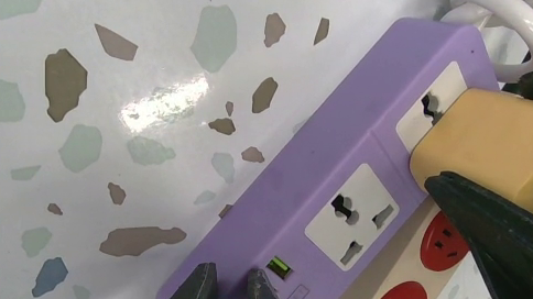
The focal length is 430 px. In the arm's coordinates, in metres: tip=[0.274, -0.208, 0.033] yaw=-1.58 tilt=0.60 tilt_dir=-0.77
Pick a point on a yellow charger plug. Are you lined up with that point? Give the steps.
Yellow charger plug: at (525, 148)
Going straight down, the gripper lands at: (221, 259)
Offset right in the picture ≈ 0.085 m
Offset up in the picture ≈ 0.045 m
Picture right, in the arm's axes = (cos(yaw), sin(yaw)) = (cos(-1.58), sin(-1.58)) = (-0.009, -1.000)
Picture up, in the arm's axes = (-sin(yaw), cos(yaw)) = (1.000, -0.009)
Move = offset right × picture right + offset up × picture up = 0.085 × (-0.009, -1.000) + 0.045 × (1.000, -0.009) = (0.044, -0.085) m
New position = tip + move = (0.274, -0.208) + (0.044, -0.085) = (0.318, -0.293) m
Distance to move = √(0.044² + (-0.085)²) = 0.096 m
Lined up (within 0.02 m)? 0.096 ≥ 0.02, so no
